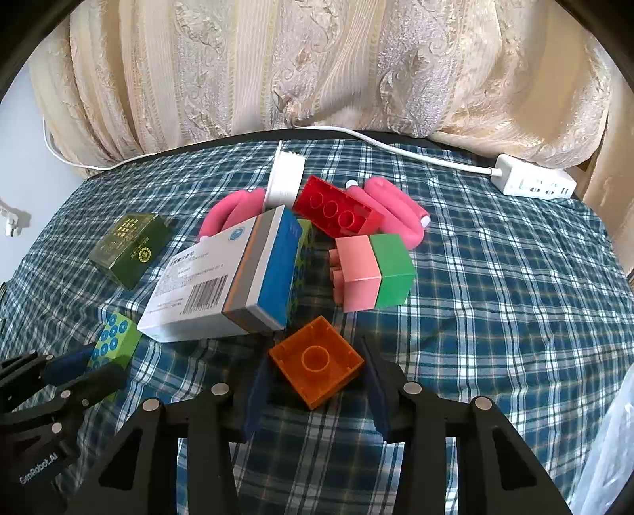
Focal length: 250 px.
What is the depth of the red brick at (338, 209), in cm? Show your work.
Real size ≈ 3.2 cm
Opposite edges: (323, 232), (348, 195)
Size in pixels = √((348 - 323)² + (232 - 195)²) = 45 px
Distance = focal length × real size / size in pixels = 250 × 3.2 / 45 = 17.8 cm
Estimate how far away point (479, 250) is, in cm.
16.8
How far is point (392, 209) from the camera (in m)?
0.17
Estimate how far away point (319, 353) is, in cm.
10.8
